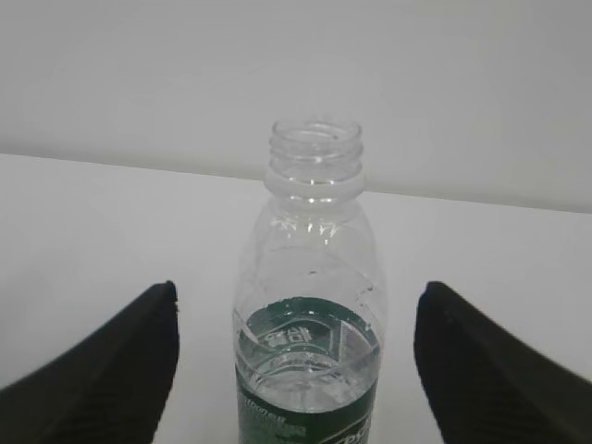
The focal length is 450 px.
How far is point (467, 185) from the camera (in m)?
0.461
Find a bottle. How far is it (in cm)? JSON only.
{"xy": [311, 232], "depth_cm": 39.4}
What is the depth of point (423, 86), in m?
0.411
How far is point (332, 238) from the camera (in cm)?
38.8
